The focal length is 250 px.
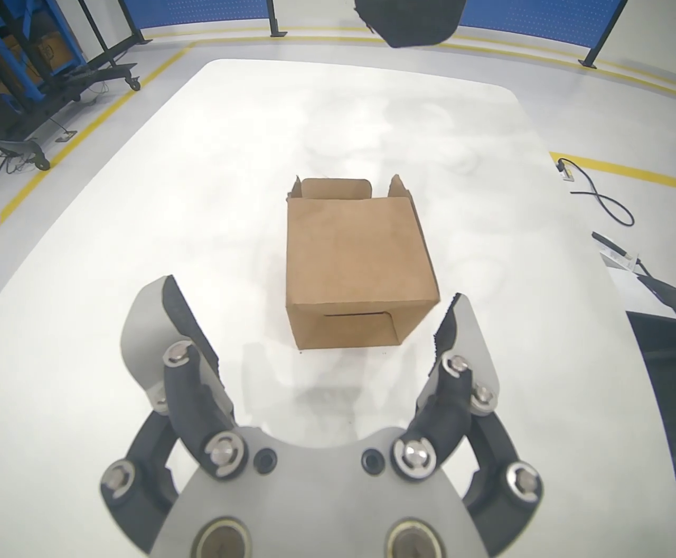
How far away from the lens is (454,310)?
0.345 feet

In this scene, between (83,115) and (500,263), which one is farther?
(83,115)

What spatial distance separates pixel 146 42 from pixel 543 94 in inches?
151.33

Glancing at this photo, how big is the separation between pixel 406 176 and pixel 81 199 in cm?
38.9

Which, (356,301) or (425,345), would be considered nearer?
(356,301)

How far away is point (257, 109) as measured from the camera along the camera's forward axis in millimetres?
382

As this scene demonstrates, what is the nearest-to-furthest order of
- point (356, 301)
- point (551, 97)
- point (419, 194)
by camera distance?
point (356, 301), point (419, 194), point (551, 97)

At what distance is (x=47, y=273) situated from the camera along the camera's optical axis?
22.9 cm

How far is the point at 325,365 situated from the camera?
189 mm

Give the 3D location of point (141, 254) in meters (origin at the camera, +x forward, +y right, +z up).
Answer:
(0.240, -0.177, 0.028)

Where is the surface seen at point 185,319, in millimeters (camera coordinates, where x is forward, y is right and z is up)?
(94, -52, -13)

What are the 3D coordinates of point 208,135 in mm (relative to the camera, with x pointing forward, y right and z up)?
(346, -160, 209)

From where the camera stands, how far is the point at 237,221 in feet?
0.864

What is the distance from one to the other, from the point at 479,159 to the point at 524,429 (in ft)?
1.044

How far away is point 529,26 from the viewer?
1924 millimetres

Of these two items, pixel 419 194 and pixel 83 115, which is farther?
pixel 83 115

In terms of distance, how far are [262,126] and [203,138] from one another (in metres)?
0.084

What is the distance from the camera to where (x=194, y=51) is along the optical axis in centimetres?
222.6

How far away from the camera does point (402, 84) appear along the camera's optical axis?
1.414ft

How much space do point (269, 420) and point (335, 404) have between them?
46 mm

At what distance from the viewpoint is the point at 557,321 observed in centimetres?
20.8

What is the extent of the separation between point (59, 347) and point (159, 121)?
1.137ft

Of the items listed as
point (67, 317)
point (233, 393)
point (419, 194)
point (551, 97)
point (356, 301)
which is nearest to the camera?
point (356, 301)
